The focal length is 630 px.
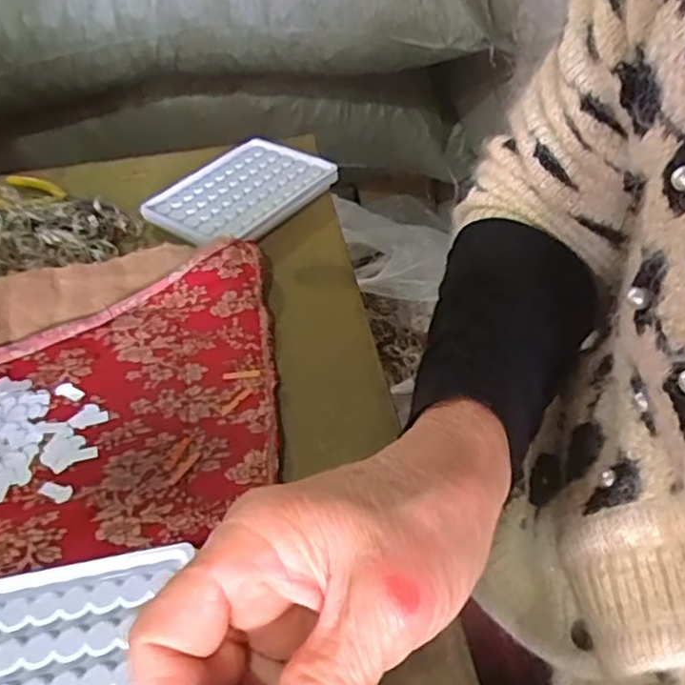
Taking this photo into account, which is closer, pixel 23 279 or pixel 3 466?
pixel 3 466

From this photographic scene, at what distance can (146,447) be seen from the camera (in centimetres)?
33.1

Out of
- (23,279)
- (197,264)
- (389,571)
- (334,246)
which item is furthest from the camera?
(334,246)

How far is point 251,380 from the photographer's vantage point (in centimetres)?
35.7

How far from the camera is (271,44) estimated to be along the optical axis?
1109mm

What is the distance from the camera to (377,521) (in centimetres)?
17.8

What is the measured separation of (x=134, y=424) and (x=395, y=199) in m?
1.394

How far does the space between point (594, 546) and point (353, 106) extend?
129.4cm

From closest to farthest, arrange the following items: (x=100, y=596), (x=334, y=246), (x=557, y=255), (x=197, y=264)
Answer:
(x=100, y=596) → (x=557, y=255) → (x=197, y=264) → (x=334, y=246)

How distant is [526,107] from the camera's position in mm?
304

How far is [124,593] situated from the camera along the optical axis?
25.3 cm

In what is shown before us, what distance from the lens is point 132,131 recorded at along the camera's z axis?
1.256 metres

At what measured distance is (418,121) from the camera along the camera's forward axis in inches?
58.02

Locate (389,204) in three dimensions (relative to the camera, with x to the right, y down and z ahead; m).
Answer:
(0.122, -0.363, 1.656)

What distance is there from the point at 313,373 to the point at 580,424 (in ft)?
0.510

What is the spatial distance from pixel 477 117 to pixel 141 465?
131.4cm

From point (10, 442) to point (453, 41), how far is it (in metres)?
1.069

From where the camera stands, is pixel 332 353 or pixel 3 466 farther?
pixel 332 353

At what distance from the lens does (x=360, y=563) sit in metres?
0.172

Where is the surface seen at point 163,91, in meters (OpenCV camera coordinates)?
(-0.330, -0.462, 1.159)

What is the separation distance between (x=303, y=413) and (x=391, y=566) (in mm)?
188

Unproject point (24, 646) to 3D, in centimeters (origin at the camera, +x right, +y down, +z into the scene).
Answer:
(-12.0, 11.4, 24.0)
